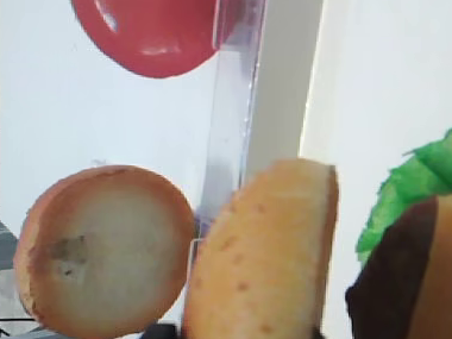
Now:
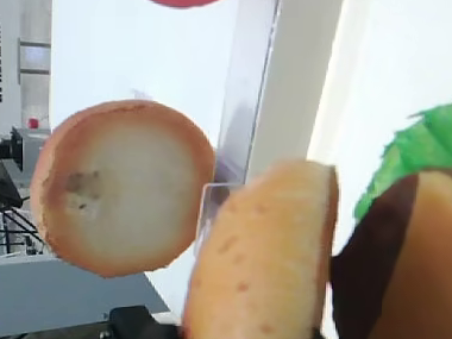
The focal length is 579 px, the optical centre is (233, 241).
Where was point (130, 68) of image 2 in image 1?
[88, 140]
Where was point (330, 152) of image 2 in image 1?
hidden
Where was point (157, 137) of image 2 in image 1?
[139, 199]
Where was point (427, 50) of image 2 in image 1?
[400, 99]
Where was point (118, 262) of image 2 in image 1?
[105, 326]
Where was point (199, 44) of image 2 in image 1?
[164, 112]
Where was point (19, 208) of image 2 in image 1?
out of view
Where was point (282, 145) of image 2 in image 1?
hidden
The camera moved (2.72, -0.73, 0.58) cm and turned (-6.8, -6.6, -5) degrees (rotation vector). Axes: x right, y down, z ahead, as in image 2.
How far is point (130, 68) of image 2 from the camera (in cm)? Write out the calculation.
Same point in image 1: (88, 140)
Lens distortion: small
Corrected for the turn = (88, 140) rotated by (6.8, 6.6, 5) degrees = (166, 61)
Disparity in x = 166 - 130 = 36 px
Pixels from centre = 166 - 233 = -67 px
Depth = (focal length * move right - pixels from centre * move ahead) / disparity = (579 * 2.72 - (-67) * 0.58) / 36 = (1574.88 - (-38.86)) / 36 = 1613.74 / 36 = 44.8 cm
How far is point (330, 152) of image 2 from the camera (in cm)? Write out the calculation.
Same point in image 1: hidden, so can't triangulate
Estimated depth ≈ 24.6 cm
